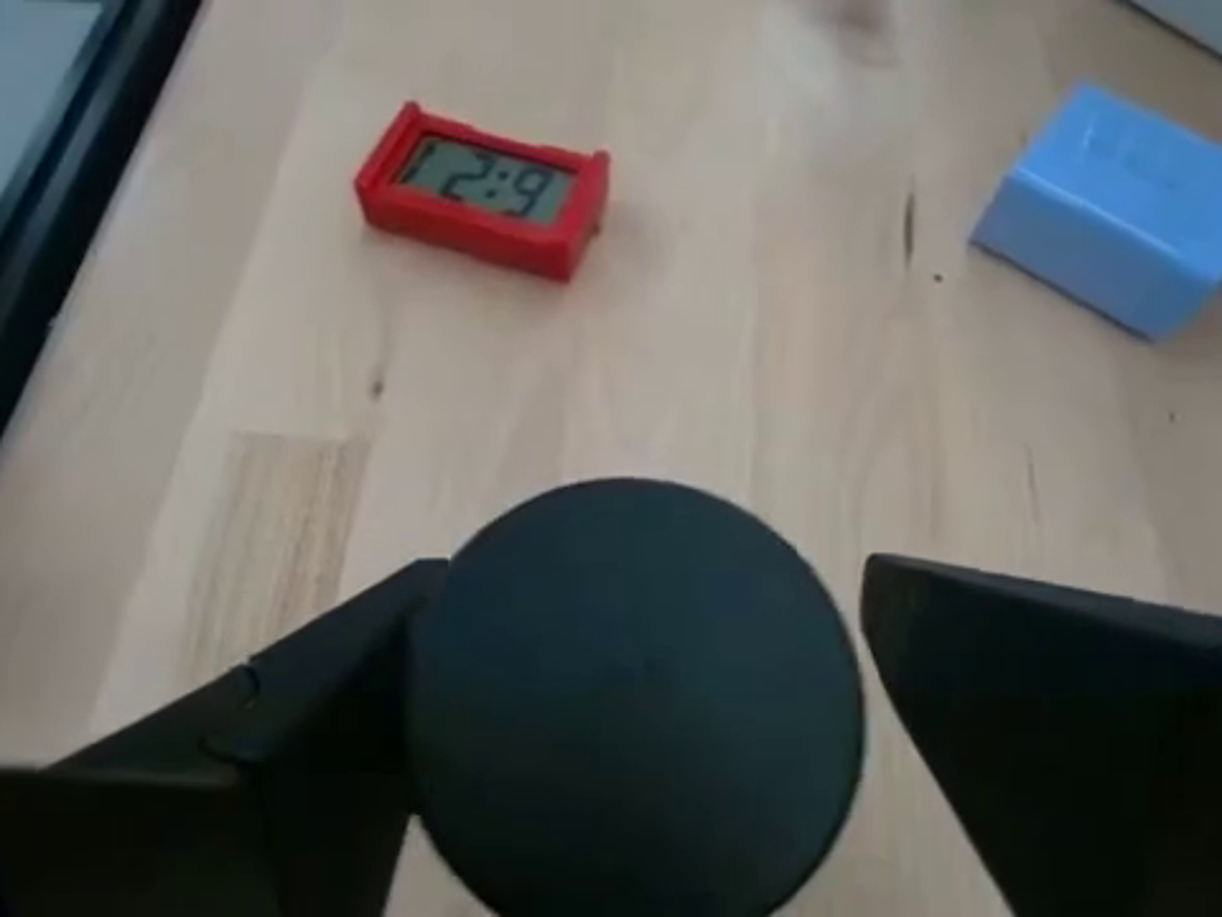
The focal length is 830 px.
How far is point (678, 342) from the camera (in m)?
0.217
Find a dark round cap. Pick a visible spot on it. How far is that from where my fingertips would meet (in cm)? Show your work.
Where the fingertips would meet: at (670, 599), depth: about 10.9 cm
Dark round cap: at (635, 691), depth: about 7.0 cm
Forward = object depth - fingertip depth = 7.0 - 10.9 = -3.9 cm
Right of the fingertips: about -0.7 cm
Down from the fingertips: about 0.1 cm
Straight-line distance = sqrt(forward^2 + right^2 + down^2) = sqrt((-3.9)^2 + (-0.7)^2 + 0.1^2) = 4.0 cm
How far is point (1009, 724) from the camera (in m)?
0.077
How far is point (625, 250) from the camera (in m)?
0.231
